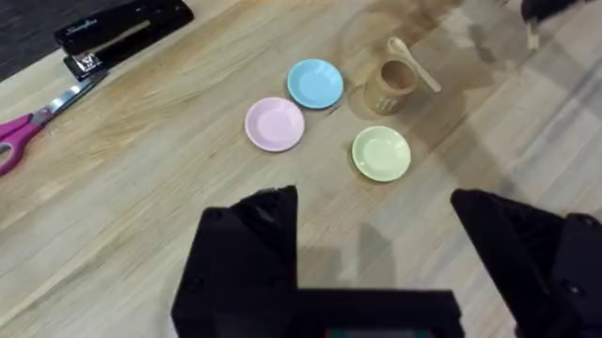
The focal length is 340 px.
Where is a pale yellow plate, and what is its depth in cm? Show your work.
Position in the image: (382, 153)
Edge pixels: (351, 153), (410, 153)
Apparent size = 410 - 351 = 59 px
Real size: about 8.1 cm
Distance = focal length * real size / apparent size = 340 * 8.1 / 59 = 46.7 cm
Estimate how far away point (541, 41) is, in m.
0.556
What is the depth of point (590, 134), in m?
0.511
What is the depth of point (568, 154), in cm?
49.8
